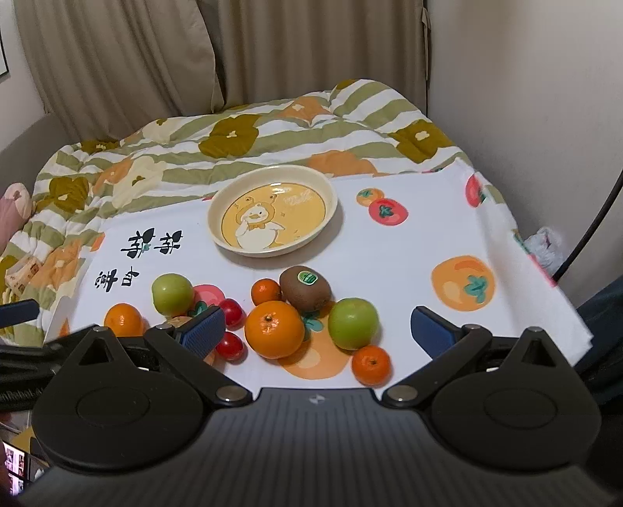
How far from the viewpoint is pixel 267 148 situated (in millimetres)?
934

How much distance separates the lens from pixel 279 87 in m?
1.321

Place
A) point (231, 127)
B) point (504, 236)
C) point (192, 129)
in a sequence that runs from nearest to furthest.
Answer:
point (504, 236)
point (231, 127)
point (192, 129)

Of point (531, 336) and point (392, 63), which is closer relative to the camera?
point (531, 336)

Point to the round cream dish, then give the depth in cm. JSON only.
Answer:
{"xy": [273, 211], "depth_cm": 45.0}

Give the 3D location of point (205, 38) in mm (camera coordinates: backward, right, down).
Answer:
(-944, -464, -847)

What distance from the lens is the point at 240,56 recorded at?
1.148m

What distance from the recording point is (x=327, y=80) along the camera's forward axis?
1317mm

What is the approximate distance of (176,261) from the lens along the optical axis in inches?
15.94

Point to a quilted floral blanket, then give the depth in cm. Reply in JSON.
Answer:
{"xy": [234, 144], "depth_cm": 98.9}

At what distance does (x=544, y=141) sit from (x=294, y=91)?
3.812 ft

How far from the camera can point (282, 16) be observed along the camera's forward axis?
1053mm

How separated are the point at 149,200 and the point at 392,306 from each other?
860 mm

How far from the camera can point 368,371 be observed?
24.7cm

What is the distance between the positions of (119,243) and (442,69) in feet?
4.656

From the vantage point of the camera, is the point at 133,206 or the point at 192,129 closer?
the point at 133,206

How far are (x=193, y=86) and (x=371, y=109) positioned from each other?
32.14 inches

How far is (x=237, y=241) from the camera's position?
411mm

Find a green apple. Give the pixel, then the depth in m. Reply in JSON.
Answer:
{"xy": [353, 323], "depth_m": 0.269}

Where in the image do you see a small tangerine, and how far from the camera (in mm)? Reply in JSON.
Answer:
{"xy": [371, 365], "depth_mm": 249}

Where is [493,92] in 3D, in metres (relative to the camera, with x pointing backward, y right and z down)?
(-0.802, 0.645, -0.533)

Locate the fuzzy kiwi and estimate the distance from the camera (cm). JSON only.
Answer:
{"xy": [305, 288], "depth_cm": 30.8}
